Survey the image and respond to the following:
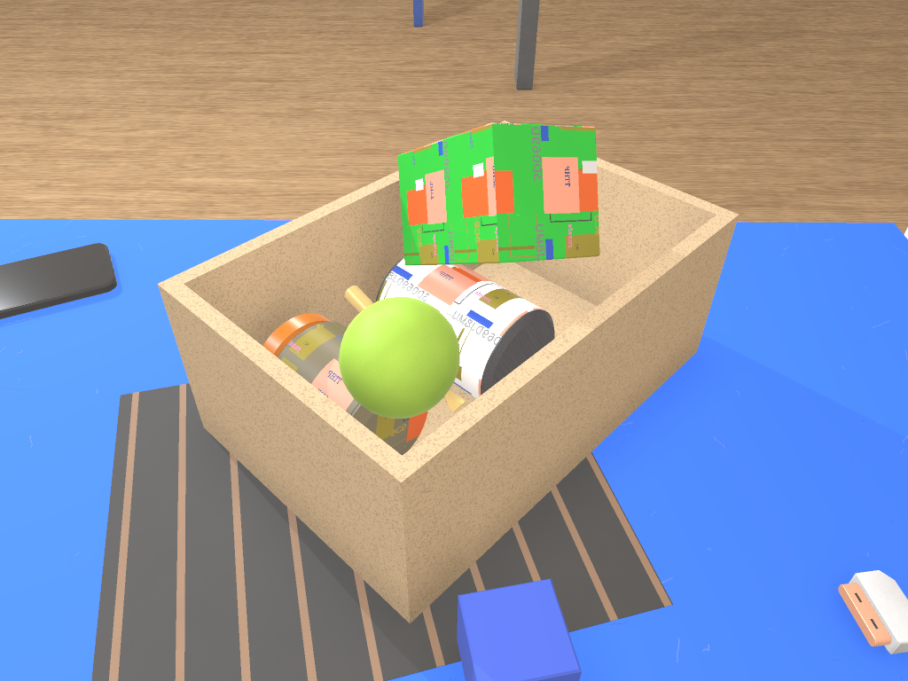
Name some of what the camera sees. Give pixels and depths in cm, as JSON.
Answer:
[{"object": "box", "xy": [501, 196], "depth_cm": 39.6}]

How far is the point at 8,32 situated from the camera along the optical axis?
2.82 m

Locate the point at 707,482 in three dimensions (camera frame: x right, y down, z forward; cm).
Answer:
(15.9, 9.0, 45.9)

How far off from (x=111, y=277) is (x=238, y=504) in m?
0.27

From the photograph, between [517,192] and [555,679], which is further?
[517,192]

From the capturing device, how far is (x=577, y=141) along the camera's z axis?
0.42m

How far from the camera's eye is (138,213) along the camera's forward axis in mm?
1839

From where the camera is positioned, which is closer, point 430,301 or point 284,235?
point 284,235

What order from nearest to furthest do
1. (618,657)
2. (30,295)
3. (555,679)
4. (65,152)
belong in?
1. (555,679)
2. (618,657)
3. (30,295)
4. (65,152)

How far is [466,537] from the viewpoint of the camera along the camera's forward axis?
389 mm

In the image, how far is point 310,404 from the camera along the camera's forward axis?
1.119ft

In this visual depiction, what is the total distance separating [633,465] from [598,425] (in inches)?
1.46

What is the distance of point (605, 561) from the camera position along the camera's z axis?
416mm

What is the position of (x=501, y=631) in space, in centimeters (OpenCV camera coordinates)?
(2.2, 13.4, 33.5)

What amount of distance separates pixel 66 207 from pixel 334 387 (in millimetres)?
1747

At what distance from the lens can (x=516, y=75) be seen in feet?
8.01

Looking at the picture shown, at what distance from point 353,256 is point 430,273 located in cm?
5.6

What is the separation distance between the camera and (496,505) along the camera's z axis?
398 mm
